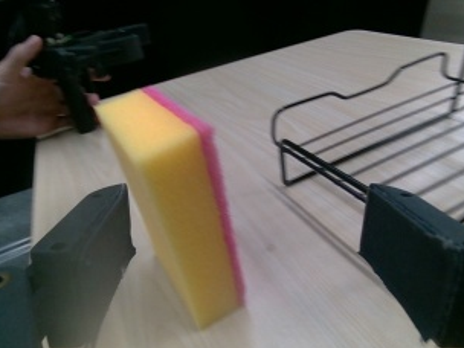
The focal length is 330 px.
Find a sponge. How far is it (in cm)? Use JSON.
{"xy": [161, 139], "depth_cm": 11.9}
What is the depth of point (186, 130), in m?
0.121
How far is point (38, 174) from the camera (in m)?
0.345
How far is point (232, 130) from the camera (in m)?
0.360
